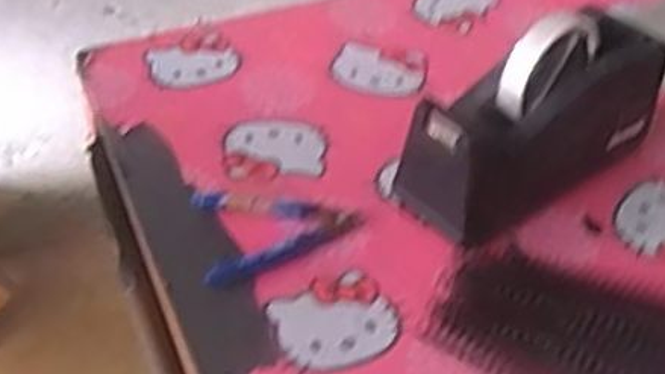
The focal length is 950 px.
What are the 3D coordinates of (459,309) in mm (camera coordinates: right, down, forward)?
(81, 79, 622)

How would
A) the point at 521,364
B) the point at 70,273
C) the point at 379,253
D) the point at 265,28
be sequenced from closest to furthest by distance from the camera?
the point at 521,364 < the point at 379,253 < the point at 265,28 < the point at 70,273

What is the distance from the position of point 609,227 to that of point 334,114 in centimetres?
23.8

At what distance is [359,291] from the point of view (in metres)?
0.64

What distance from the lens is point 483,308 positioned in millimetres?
621

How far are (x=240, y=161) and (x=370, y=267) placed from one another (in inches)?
5.96

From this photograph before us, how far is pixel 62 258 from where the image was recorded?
1955 mm

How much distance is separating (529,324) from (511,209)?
0.338ft

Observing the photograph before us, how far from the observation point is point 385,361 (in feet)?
1.97

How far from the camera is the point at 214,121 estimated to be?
0.79 m

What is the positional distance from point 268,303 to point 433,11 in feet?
1.33

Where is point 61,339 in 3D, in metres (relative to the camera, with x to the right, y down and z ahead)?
(-0.508, 0.286, 1.766)

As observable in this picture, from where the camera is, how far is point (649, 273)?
2.182 ft

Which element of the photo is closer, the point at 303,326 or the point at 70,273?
the point at 303,326

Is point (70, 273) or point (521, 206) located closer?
point (521, 206)

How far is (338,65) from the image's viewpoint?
0.84 metres

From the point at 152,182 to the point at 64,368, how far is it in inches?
43.52

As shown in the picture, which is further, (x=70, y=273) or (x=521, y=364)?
(x=70, y=273)

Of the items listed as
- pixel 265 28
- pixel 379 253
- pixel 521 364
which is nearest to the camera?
pixel 521 364

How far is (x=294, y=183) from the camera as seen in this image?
0.72 m

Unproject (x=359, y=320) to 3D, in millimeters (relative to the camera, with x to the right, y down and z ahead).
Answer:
(17, 87, 625)

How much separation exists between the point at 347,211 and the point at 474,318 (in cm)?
13.4

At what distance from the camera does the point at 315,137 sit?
2.524 ft
